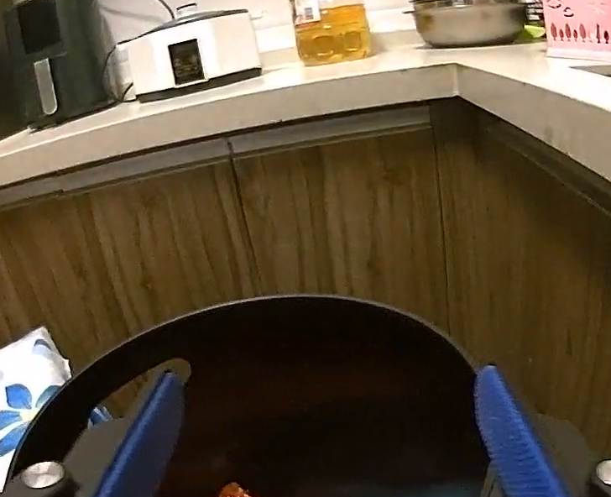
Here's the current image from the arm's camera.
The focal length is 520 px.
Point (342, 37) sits 96.0 centimetres from the camera.
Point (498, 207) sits 66.2 centimetres from the camera.
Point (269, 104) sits 68.5 centimetres from the camera.
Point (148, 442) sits 9.6 centimetres from the camera.
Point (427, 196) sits 75.1 centimetres from the camera.
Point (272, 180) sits 74.7 centimetres from the camera.
